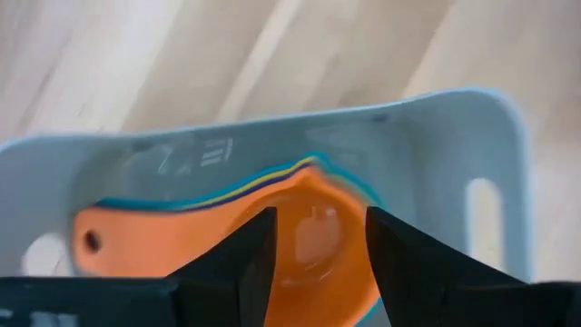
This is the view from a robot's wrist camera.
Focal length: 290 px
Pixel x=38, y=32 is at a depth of 0.164 m.
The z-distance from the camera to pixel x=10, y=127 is 0.168 m.
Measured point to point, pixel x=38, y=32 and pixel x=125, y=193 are 0.101 m apart.
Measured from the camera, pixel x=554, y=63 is 0.189 m away.
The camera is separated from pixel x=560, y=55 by 0.189 m.
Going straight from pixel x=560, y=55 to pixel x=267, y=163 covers 0.202 m.
